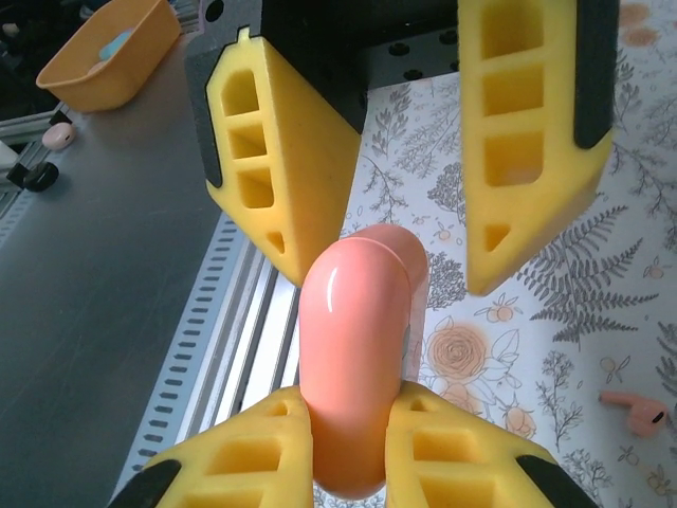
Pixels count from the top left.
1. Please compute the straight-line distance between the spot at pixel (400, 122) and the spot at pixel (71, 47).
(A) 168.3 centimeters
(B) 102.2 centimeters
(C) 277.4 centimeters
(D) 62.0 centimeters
D
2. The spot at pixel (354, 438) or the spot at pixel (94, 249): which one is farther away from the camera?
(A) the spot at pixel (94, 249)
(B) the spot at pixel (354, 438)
A
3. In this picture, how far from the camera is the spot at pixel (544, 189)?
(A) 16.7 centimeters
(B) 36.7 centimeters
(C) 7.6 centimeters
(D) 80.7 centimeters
C
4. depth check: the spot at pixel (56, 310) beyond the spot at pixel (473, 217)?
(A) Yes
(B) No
A
